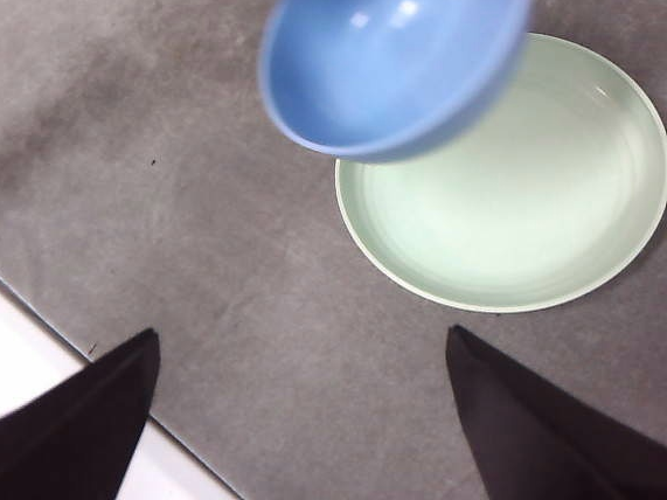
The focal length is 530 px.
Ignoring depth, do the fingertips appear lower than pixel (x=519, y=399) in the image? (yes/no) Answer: No.
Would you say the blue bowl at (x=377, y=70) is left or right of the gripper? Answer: Right.
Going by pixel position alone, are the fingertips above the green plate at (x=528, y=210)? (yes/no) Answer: No.
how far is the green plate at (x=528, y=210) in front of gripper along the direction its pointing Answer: 21.2 centimeters.
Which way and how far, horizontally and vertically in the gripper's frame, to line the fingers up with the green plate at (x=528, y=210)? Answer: 14.4 centimeters right / 4.6 centimeters down.
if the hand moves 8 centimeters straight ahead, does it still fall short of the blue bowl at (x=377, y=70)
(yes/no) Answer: Yes.
